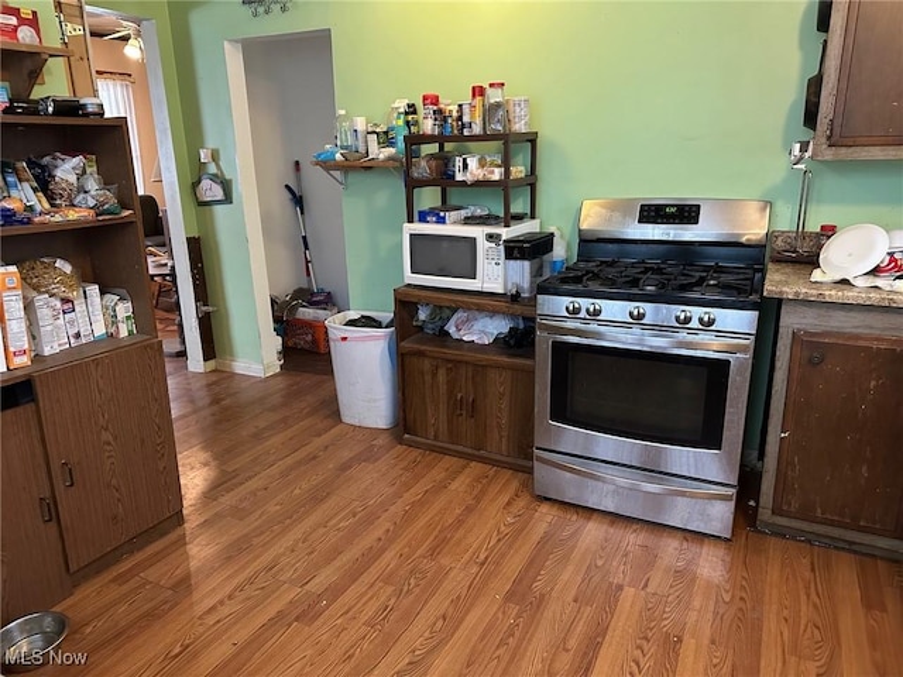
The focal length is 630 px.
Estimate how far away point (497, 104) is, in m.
2.79
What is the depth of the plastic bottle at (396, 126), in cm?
312.7
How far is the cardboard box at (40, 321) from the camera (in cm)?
205.1
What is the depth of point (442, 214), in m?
2.94
